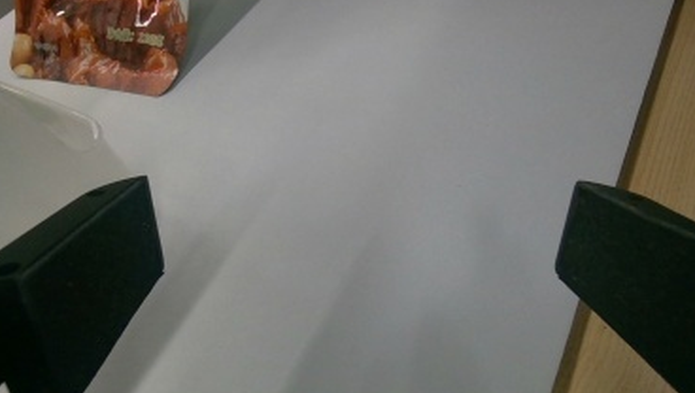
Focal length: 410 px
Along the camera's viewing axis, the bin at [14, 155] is 11.5 centimeters out.
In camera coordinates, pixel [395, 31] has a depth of 23.0 centimeters.
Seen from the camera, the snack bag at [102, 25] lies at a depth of 26.6 centimeters.
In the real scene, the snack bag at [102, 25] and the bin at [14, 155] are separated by 19.4 centimeters, point to point.
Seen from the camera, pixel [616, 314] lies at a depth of 7.8 centimeters.
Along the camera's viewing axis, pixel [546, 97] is 17.9 centimeters out.
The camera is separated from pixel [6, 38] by 34.4 centimeters.
